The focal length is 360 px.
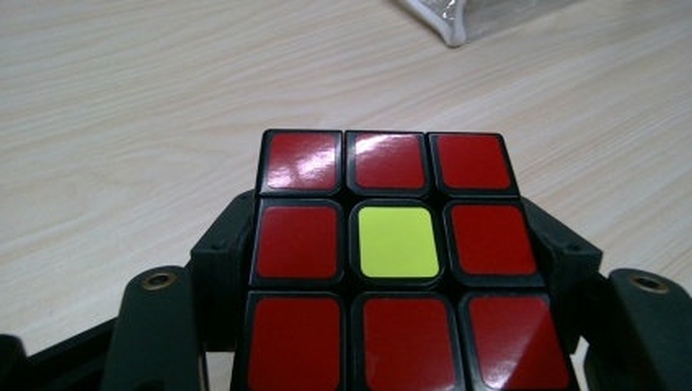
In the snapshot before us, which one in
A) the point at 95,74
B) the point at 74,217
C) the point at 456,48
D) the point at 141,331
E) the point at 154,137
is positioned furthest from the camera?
the point at 456,48

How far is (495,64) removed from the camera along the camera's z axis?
0.249 metres

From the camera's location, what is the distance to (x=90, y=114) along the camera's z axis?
0.202 meters

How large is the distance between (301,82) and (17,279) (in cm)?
17.3

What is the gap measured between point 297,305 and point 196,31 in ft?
0.831

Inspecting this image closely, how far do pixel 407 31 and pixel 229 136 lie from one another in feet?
0.518

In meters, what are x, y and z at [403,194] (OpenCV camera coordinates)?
(0.013, 0.000, 0.078)

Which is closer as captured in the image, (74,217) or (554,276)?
(554,276)

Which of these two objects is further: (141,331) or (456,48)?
(456,48)

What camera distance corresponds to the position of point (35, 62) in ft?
0.736

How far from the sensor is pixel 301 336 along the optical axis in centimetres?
6.1

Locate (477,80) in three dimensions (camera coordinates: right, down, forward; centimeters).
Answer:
(8.8, -7.8, 23.7)

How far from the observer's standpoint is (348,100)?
0.220 metres

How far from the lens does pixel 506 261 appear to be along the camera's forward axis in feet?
0.230

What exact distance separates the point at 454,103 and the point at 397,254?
0.179 meters

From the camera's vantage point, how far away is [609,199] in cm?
18.8

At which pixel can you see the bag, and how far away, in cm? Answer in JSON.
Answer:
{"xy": [456, 25], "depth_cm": 25.1}

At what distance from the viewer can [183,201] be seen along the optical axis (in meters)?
0.174
